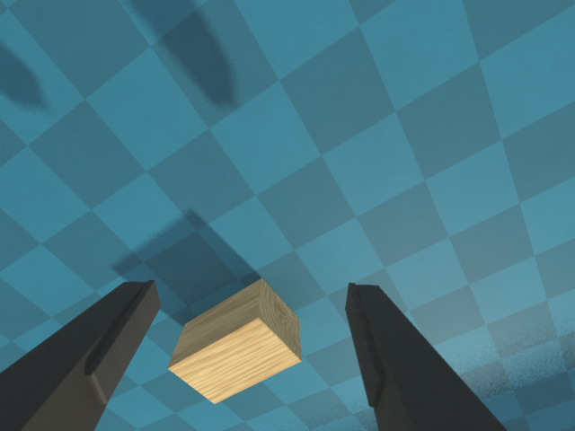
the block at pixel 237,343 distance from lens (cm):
11.4
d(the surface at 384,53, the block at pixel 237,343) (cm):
12.1
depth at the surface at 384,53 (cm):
9.4
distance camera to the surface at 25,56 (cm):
9.3
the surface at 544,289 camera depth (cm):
13.7
